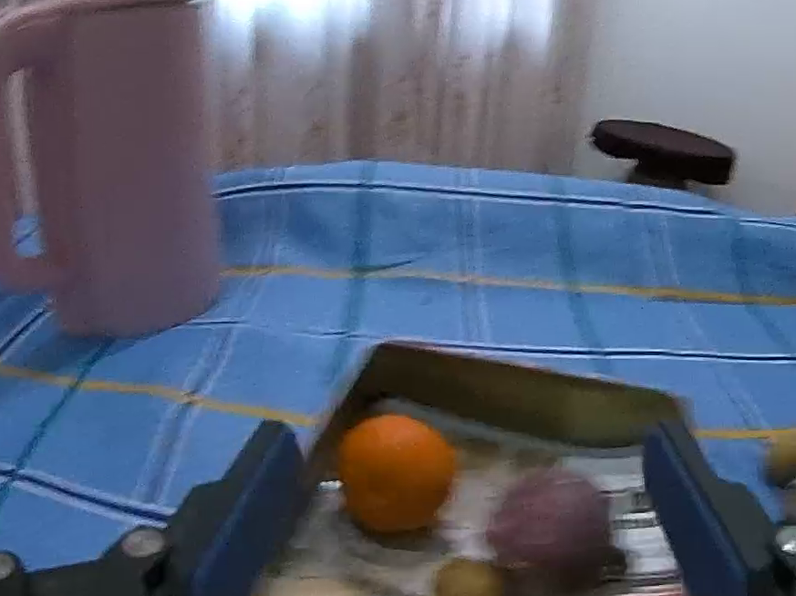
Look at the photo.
Input: Seen from the camera, does reaching the orange at (395, 464) from its right put the hand between the pink jug and the orange at (395, 464)?
A: no
B: yes
Output: A
Input: Using column numbers that increase to the right, is the column of the orange at (395, 464) the smaller number compared with the pink jug?
A: no
B: yes
Output: A
Input: If the photo were flipped upside down, which of the pink jug or the orange at (395, 464) would end up nearer the bottom edge?
A: the pink jug
B: the orange
Output: A
